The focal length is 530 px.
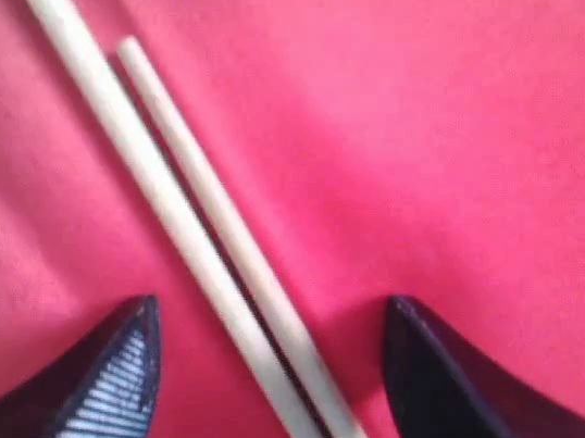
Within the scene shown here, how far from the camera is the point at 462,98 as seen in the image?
0.107 metres

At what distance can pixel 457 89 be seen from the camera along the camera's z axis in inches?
4.17

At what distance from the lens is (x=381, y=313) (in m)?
0.121

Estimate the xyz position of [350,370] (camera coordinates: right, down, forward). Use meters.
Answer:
(0.013, 0.035, 0.126)

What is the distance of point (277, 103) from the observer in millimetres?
106

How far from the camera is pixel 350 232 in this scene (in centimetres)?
11.5

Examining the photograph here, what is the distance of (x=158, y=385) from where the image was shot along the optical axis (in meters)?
0.117

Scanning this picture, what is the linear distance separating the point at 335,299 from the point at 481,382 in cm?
4.1

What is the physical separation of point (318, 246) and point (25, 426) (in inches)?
2.58

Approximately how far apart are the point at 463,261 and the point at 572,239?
0.023 metres

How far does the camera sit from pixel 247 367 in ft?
0.406

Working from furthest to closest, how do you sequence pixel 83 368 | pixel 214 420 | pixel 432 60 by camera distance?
pixel 214 420 → pixel 432 60 → pixel 83 368

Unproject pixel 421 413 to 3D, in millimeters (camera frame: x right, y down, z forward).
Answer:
(22, 34, 96)

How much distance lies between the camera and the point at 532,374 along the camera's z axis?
0.127m

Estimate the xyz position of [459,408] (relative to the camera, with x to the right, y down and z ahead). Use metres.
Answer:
(0.024, 0.027, 0.080)

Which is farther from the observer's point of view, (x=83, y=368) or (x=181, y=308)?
(x=181, y=308)

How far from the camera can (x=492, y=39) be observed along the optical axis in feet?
0.338

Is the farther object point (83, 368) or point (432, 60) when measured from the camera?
point (432, 60)

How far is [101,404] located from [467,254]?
0.078 metres

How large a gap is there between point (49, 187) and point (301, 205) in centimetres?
5.3

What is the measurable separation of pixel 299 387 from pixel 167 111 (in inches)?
2.72

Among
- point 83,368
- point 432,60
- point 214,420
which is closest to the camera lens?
point 83,368
